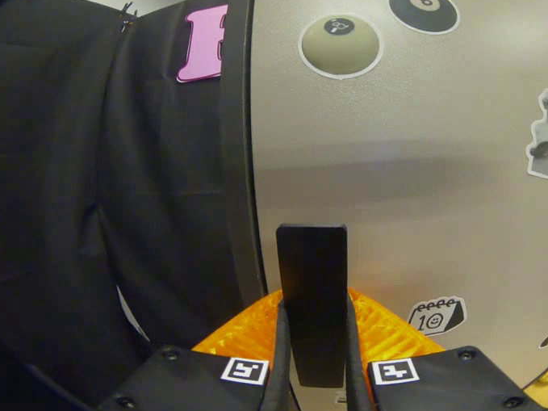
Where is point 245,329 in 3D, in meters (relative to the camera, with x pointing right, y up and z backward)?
(-0.014, -0.061, -0.101)

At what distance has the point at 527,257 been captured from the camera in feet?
0.35

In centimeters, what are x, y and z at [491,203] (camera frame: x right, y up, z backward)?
(12.1, -0.2, -10.8)

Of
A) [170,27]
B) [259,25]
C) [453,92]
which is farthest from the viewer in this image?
[170,27]

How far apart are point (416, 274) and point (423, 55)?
0.15 metres

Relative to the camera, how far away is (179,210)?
1.432 feet

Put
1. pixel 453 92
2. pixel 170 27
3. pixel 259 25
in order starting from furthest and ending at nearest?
1. pixel 170 27
2. pixel 259 25
3. pixel 453 92

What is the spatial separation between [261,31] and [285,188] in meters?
0.12

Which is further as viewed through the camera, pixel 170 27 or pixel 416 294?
pixel 170 27

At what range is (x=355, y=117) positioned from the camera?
0.13 m

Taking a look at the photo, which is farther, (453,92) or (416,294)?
(416,294)

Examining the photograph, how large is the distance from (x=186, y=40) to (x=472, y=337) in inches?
24.65

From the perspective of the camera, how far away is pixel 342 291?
10.9cm

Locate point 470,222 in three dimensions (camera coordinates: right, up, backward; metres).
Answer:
(0.108, -0.014, -0.113)

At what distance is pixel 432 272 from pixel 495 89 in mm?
130

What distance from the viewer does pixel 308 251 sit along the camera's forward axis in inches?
4.27

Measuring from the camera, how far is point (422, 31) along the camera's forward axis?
101mm

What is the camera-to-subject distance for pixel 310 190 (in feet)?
0.44

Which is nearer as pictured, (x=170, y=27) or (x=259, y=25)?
(x=259, y=25)

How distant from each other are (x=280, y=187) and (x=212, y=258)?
0.36 meters

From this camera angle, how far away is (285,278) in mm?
115

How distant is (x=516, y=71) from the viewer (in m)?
0.08

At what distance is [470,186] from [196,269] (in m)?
0.45
